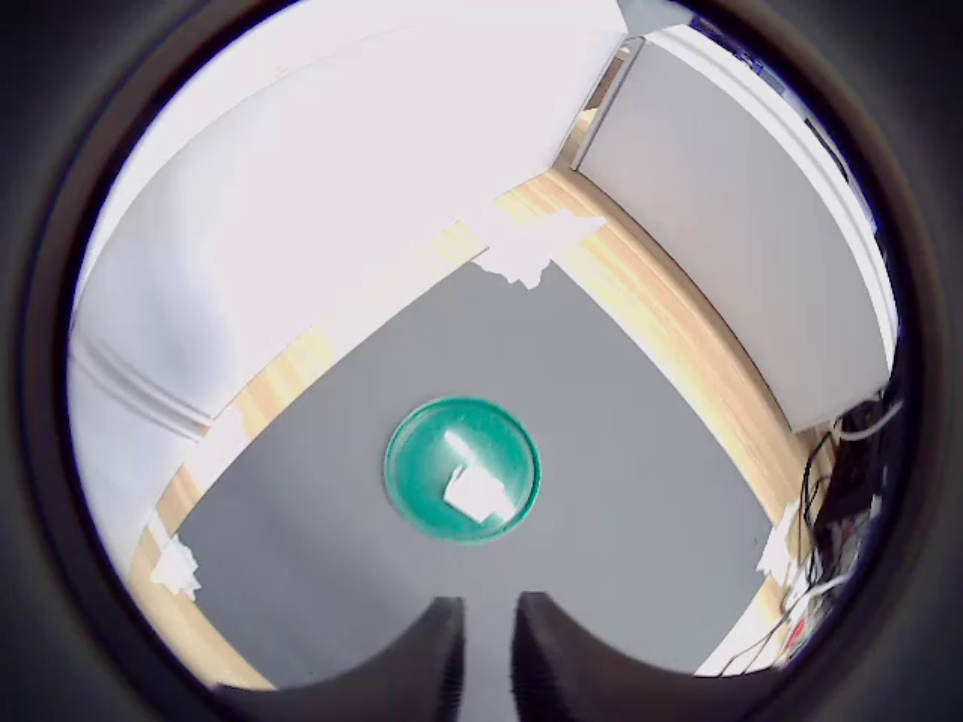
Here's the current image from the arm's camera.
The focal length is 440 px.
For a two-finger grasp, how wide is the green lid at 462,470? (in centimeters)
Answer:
8.8cm.
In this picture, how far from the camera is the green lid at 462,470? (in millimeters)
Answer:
236mm.
